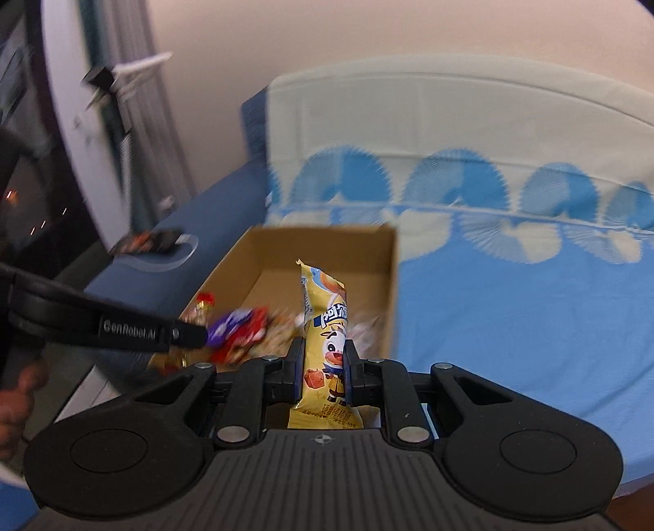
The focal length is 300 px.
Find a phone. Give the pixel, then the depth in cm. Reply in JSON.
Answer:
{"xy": [149, 241], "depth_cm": 50.5}

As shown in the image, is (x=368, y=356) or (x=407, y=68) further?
(x=407, y=68)

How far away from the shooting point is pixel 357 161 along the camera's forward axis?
0.71 m

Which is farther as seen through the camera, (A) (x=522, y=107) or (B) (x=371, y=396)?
(A) (x=522, y=107)

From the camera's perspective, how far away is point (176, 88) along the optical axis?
911mm

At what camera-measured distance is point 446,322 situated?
18.40 inches

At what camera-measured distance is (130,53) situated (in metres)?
0.68

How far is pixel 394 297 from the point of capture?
36.1 cm

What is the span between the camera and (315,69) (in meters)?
0.67

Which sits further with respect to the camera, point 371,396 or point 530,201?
point 530,201

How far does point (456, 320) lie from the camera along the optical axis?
1.526ft

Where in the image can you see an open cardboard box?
[390, 278]

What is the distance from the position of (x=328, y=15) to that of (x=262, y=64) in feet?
0.89

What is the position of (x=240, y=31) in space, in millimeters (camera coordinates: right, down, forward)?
(-277, -795, 739)

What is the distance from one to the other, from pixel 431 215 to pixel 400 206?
0.08 m

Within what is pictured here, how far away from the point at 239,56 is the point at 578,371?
3.916 ft

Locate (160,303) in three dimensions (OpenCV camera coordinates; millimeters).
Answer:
(-269, 47, 449)

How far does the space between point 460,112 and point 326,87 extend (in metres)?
0.34

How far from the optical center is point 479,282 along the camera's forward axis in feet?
1.72

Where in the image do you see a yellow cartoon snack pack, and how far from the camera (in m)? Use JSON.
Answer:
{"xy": [327, 343], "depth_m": 0.129}
